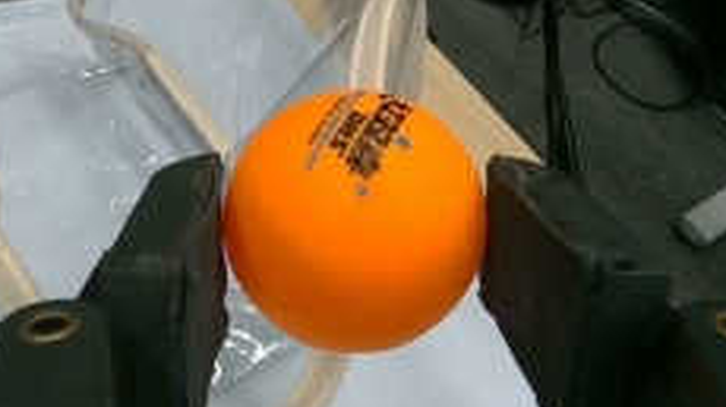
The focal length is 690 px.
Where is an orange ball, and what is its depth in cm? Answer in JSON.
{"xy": [351, 222], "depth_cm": 8.4}
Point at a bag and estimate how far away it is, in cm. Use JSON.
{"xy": [241, 1], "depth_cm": 46.9}
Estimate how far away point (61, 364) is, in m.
0.06
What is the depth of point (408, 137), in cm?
9.1
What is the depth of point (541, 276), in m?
0.08
